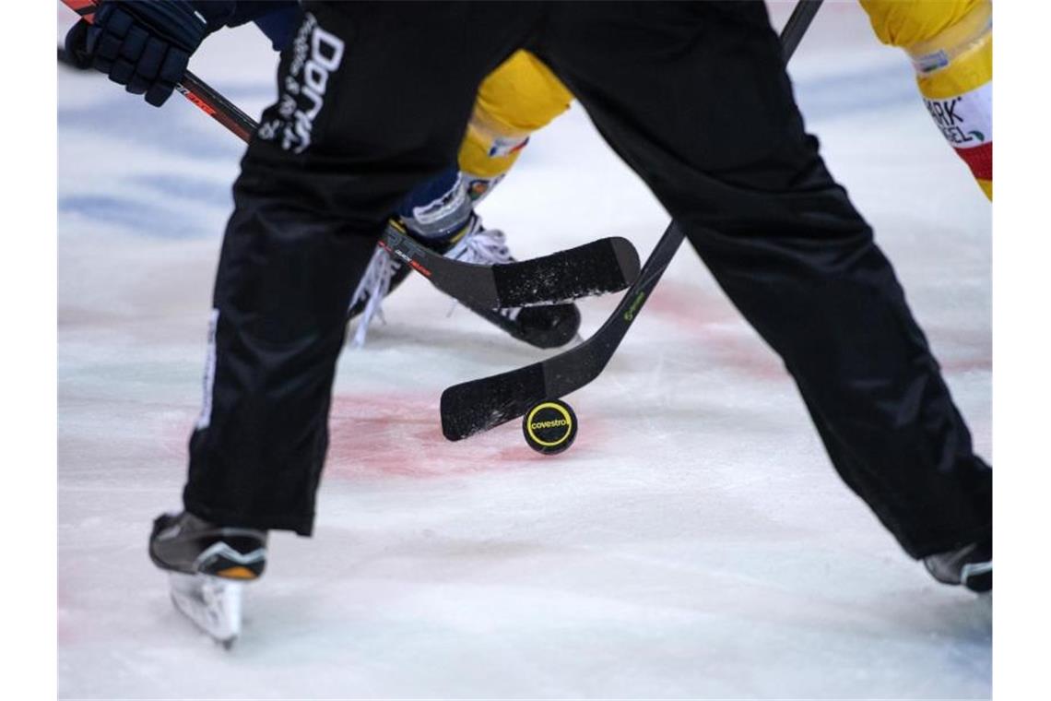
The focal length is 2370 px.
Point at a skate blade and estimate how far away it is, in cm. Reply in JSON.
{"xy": [209, 604], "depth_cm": 269.5}
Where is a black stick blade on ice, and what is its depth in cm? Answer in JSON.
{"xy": [523, 273], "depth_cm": 353.1}
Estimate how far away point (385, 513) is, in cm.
305.8
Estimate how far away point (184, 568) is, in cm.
267.9
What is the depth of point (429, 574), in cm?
287.5
